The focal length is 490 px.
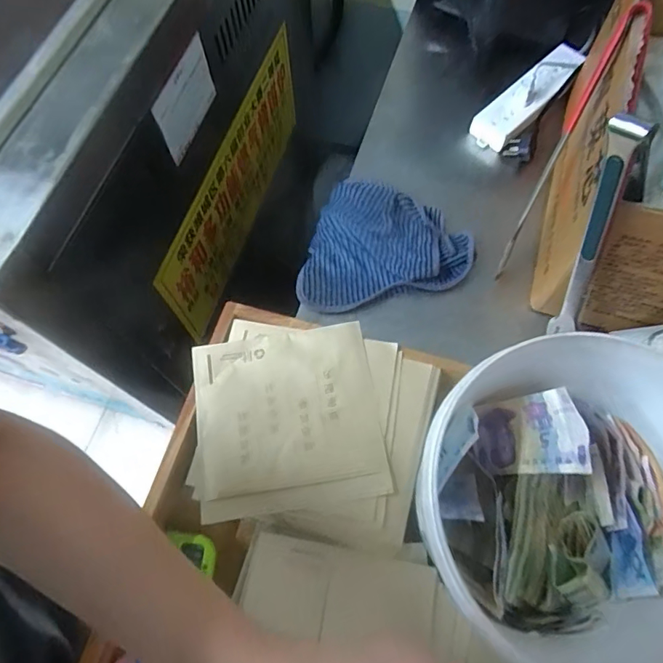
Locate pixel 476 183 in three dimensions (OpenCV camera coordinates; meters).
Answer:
(0.205, -0.209, 0.689)

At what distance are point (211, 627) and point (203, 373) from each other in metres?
0.273

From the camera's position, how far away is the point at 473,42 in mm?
718

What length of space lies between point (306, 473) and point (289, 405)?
0.066 metres

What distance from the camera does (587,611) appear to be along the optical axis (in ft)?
1.343

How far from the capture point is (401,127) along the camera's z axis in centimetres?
71.6

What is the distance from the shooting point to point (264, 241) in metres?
1.554

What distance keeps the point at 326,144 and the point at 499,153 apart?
942mm

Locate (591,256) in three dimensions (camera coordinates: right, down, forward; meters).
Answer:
(0.219, -0.063, 0.412)

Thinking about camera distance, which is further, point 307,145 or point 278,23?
point 307,145

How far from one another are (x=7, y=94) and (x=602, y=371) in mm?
672

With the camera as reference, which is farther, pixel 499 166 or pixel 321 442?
pixel 499 166

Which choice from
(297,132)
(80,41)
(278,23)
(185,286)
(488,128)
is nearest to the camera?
(80,41)

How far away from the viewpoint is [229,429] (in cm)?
46.3

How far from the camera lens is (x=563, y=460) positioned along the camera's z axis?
14.58 inches

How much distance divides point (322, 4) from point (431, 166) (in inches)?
29.59

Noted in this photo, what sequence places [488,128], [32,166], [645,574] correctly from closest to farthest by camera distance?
[645,574] < [32,166] < [488,128]

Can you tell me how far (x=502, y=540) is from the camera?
1.255 ft

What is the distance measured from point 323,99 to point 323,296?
1.058m

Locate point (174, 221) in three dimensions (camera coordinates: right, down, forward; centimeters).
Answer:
(-24.1, -17.0, 75.2)

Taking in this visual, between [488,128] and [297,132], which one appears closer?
[488,128]

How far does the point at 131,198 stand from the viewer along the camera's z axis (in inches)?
25.34

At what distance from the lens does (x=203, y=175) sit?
2.611ft
